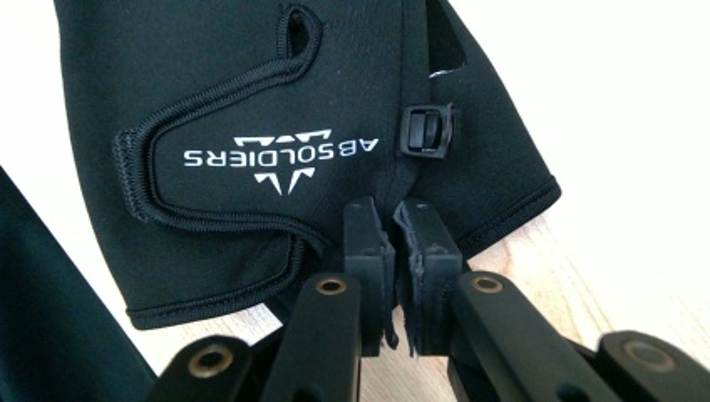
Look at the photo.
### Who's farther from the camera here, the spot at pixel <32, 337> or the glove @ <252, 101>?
The spot at pixel <32, 337>

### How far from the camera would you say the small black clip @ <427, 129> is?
Approx. 88 mm

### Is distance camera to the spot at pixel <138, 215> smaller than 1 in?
No

